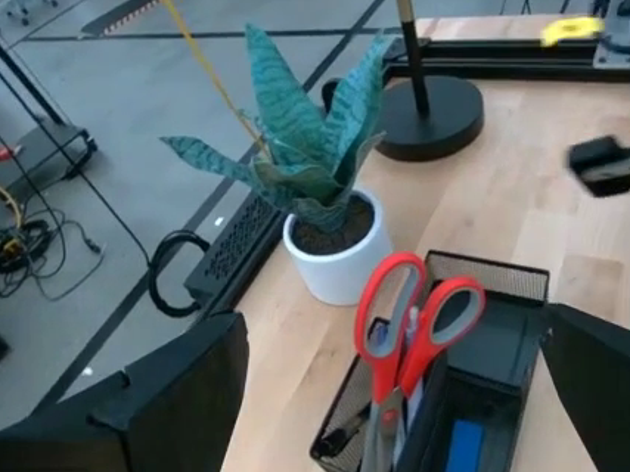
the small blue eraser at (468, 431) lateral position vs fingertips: 7.9 centimetres to the right
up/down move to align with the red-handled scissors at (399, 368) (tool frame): 12.8 centimetres down
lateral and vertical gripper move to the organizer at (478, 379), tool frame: 8.9 centimetres to the right, then 17.3 centimetres down
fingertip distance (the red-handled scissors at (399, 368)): 20.9 centimetres
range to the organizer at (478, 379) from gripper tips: 28.8 centimetres
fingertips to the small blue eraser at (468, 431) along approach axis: 19.2 centimetres
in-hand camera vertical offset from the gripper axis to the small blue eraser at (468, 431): 20.5 centimetres down
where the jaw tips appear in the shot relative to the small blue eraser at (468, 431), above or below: above
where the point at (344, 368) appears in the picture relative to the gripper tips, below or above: below
